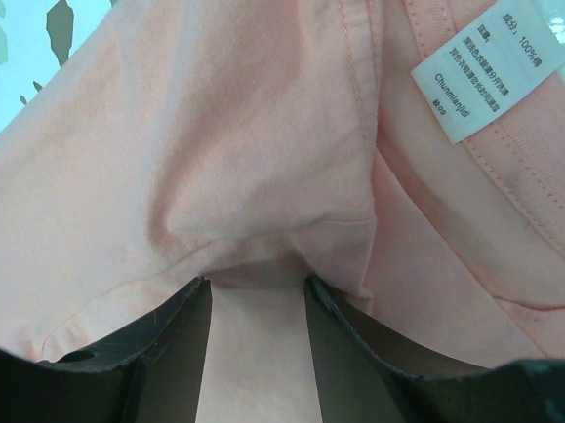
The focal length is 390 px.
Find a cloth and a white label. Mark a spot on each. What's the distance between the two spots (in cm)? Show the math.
Cloth: at (256, 146), depth ≈ 13.7 cm
White label: at (501, 57), depth ≈ 10.9 cm
Difference across the image ≈ 7.3 cm
Depth difference = 13.7 - 10.9 = 2.8 cm
Straight-line distance = √(difference across the image² + depth difference²) = √(7.3² + 2.8²) = 7.8 cm
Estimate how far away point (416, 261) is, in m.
0.139
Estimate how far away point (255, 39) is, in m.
0.123
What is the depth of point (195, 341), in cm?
11.7
